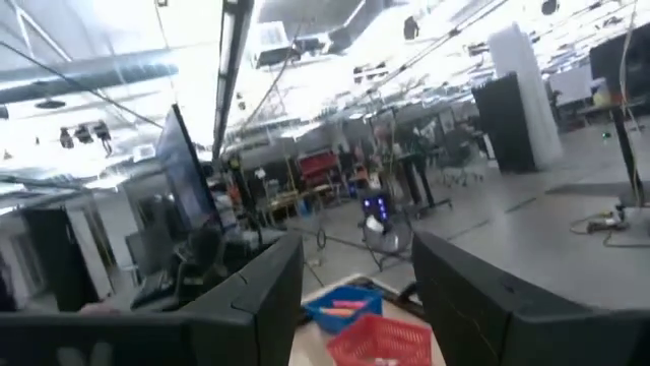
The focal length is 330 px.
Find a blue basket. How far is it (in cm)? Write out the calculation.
Pixel: (332, 324)
Endpoints: (314, 320), (380, 292)
Apparent size = √((380 − 314)² + (320 − 292)²) = 72 px
Physical size ≈ 15.8 cm
Distance from the camera = focal length × physical size / apparent size = 330 × 15.8 / 72 = 72.4 cm
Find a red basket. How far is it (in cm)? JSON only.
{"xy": [384, 339], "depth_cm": 59.0}
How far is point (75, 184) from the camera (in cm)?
424.8
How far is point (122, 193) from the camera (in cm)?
431.1
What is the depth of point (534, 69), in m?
4.35
